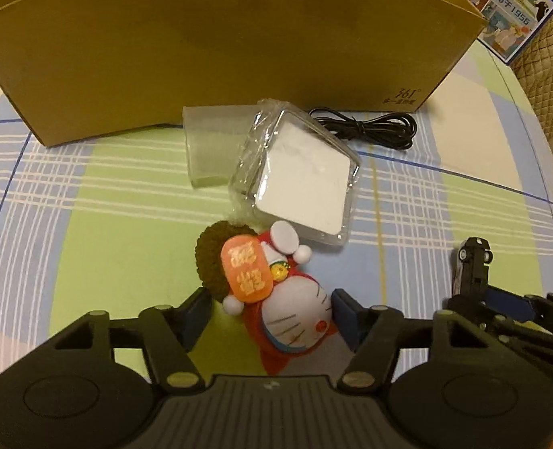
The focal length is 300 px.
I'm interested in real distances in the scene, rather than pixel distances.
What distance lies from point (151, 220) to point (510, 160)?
388 mm

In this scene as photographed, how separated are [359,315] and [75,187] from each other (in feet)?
0.633

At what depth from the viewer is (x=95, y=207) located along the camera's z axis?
173 millimetres

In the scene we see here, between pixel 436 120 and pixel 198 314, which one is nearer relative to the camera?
pixel 198 314

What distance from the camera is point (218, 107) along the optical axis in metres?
0.185

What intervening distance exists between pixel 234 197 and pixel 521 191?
1.077ft

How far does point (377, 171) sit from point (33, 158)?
0.274m

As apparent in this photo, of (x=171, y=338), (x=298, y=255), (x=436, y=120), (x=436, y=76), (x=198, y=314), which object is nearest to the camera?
(x=171, y=338)

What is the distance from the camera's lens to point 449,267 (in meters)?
0.209

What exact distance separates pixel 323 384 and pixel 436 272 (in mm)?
184

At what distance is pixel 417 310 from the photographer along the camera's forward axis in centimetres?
19.1

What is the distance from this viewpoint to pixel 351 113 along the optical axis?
23.9cm

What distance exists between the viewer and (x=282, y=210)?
0.514 ft

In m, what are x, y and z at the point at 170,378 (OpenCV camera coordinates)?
(-0.024, 0.036, 0.060)

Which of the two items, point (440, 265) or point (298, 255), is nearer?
point (298, 255)

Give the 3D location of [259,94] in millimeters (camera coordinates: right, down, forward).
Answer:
(-12, -90, 193)

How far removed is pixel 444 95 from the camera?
28.6cm

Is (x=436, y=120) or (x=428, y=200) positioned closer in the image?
(x=428, y=200)

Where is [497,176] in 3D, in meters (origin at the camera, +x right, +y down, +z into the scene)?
(0.243, -0.052, 0.262)

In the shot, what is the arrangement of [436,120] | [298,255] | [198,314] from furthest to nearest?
1. [436,120]
2. [298,255]
3. [198,314]

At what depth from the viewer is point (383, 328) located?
86 mm

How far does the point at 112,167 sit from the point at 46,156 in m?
0.064

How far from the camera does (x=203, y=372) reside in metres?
0.153
